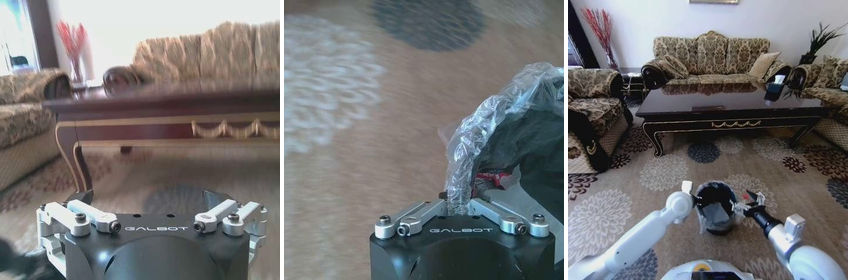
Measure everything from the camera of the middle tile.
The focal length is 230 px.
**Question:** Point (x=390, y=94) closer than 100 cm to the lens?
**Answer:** yep

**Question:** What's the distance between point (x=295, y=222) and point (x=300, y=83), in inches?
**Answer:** Around 12.5 in, point to point.

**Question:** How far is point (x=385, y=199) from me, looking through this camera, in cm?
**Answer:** The depth is 44.6 cm.

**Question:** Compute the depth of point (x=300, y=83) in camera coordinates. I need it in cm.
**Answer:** Roughly 55.8 cm.

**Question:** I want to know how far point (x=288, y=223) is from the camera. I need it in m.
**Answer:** About 0.409 m from the camera.

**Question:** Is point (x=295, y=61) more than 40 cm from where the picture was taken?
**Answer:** yep

